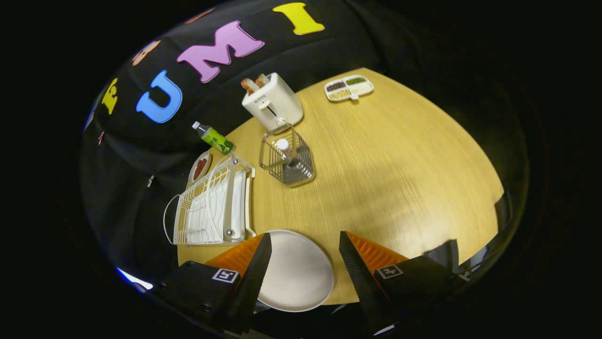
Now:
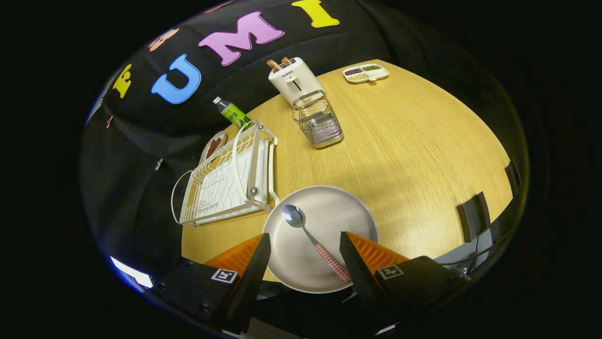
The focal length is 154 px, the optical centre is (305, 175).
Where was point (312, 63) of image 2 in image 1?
[293, 77]
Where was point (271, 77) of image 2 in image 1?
[244, 102]
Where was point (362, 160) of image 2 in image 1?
[332, 203]
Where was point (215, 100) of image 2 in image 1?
[194, 125]
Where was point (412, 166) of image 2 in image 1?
[384, 213]
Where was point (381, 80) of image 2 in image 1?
[365, 97]
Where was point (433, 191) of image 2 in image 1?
[403, 241]
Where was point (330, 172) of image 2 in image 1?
[301, 213]
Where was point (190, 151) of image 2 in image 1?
[179, 167]
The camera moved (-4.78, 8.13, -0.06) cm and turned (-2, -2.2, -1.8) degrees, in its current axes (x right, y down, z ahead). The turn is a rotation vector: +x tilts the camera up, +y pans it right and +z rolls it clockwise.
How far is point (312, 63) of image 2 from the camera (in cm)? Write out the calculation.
Same point in image 1: (293, 77)
Lens distortion: too large to triangulate
Depth ≈ 56.5 cm
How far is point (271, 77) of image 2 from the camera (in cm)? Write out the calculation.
Same point in image 1: (244, 102)
Lens distortion: too large to triangulate
Depth ≈ 35.2 cm
